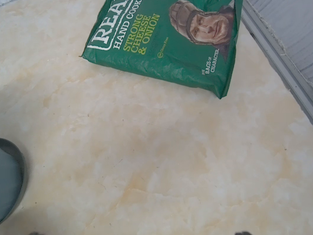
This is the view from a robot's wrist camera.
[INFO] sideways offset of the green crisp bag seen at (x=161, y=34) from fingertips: right 1.3 inches
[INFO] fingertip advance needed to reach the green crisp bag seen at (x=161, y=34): 10.8 inches
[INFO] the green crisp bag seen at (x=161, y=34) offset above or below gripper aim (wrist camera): up 2.2 inches
